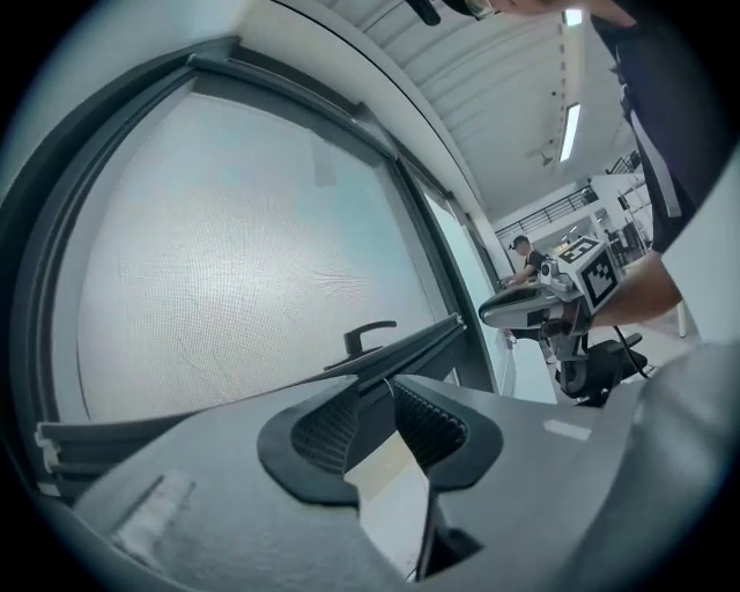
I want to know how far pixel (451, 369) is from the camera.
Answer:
approx. 39.5 cm
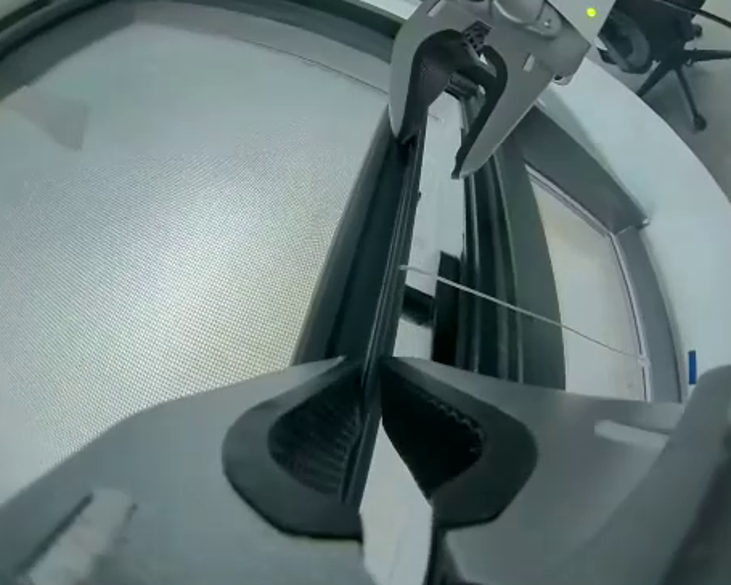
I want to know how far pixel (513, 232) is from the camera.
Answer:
approx. 20.7 cm
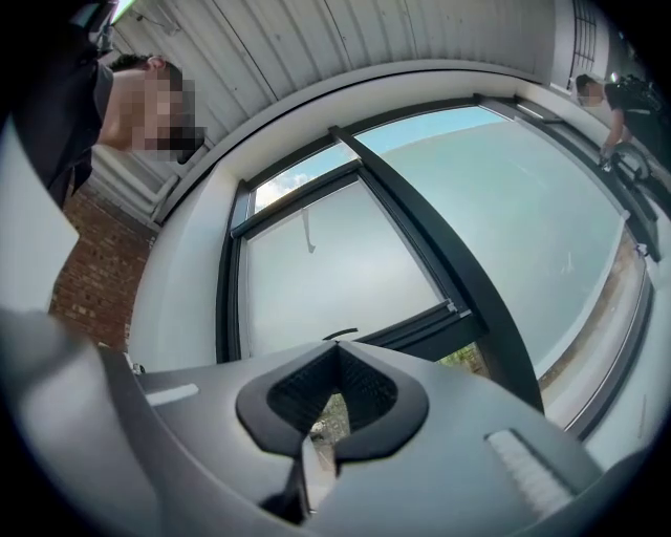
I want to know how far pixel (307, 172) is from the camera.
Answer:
approx. 104.1 cm
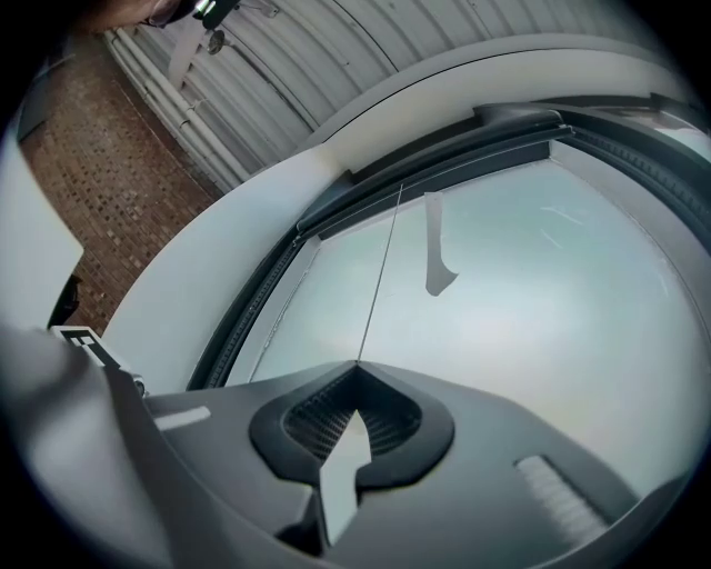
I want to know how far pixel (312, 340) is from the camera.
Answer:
approx. 28.8 cm
